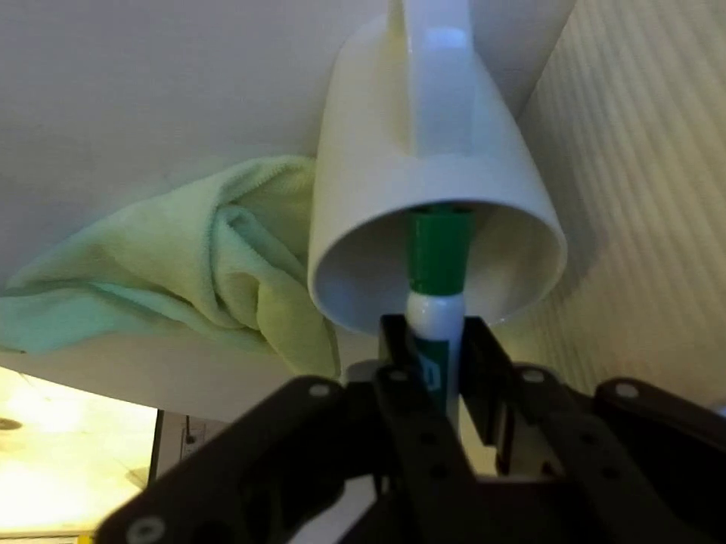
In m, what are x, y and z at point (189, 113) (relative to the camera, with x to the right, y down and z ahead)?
(-0.080, -0.073, 0.253)

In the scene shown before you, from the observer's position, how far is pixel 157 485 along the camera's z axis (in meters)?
0.090

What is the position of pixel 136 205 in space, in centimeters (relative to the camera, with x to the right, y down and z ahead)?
(-12.3, -3.6, 29.6)

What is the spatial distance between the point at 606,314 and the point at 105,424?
3.287 meters

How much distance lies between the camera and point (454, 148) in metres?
0.160

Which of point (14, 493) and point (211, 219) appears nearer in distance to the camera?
point (211, 219)

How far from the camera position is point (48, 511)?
14.486 feet

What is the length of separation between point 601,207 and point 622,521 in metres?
0.125

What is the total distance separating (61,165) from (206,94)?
0.092m

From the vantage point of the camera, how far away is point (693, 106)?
0.146 m

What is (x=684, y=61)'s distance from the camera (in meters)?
0.150

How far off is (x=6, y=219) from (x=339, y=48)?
0.718 feet

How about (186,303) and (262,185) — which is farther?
(186,303)

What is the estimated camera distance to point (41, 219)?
1.019ft

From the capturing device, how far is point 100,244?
12.31 inches

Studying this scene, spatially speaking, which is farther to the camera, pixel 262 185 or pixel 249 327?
pixel 249 327

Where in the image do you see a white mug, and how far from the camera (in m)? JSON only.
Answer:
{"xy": [370, 174], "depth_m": 0.165}

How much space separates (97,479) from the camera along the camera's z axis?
390.2cm
